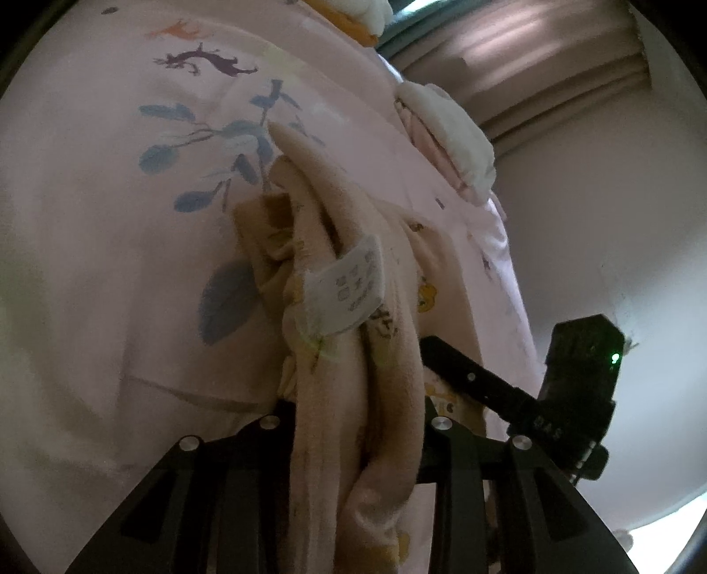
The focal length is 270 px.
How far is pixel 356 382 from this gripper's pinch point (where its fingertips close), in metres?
0.053

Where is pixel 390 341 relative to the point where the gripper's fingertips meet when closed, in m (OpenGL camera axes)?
(0.012, 0.022, 0.050)

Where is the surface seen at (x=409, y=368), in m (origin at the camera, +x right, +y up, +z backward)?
(0.018, -0.021, -0.081)

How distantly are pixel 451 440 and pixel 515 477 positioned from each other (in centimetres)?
2.4

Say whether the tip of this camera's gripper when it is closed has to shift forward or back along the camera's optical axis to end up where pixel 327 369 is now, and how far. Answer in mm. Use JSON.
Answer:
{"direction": "back", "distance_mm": 56}

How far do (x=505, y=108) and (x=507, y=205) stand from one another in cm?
53.3

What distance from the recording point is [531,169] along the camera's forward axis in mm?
1050

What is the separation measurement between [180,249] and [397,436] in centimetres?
10.5

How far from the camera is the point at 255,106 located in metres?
0.165

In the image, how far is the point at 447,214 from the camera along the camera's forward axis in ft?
1.464

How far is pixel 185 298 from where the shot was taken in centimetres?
8.9

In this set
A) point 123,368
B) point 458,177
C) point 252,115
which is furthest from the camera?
point 458,177

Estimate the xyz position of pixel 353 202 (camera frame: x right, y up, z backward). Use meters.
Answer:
(0.000, 0.035, -0.095)

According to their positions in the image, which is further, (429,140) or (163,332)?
(429,140)

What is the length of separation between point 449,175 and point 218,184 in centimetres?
49.8

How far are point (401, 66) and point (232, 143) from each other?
1.253m

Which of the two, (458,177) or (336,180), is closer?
(336,180)

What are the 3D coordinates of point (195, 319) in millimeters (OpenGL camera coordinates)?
(-58, -8, -90)

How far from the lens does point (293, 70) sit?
250mm

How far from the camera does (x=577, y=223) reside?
0.845 meters

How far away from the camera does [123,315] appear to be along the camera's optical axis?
6.8 centimetres

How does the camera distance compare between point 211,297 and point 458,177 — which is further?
point 458,177

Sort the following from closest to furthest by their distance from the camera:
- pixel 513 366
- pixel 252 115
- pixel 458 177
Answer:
pixel 252 115, pixel 513 366, pixel 458 177

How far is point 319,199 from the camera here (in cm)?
9.9

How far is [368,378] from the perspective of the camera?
3.25 inches

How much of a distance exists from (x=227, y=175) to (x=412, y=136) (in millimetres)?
463

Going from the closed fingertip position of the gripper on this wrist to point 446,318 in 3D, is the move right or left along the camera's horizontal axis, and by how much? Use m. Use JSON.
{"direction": "right", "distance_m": 0.066}
